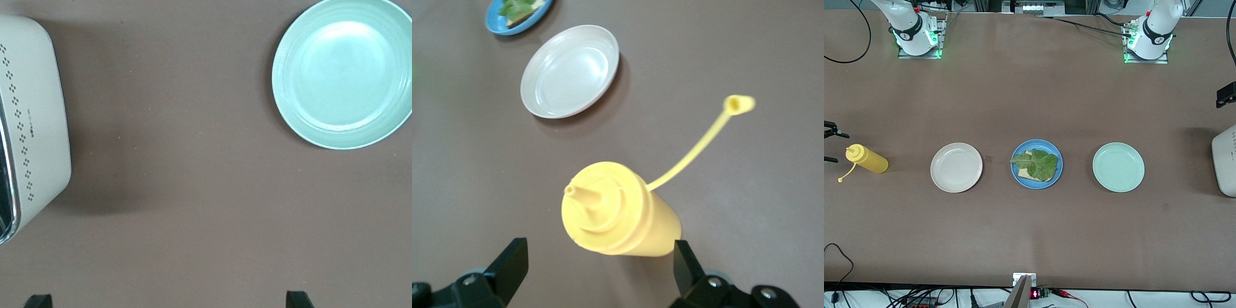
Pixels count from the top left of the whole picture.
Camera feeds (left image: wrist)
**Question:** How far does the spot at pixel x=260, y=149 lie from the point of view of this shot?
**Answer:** 55.7cm, roughly.

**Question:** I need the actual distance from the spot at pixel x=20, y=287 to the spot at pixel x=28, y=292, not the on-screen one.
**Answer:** They're about 1.5cm apart.

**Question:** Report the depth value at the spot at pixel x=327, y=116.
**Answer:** About 53.6cm.

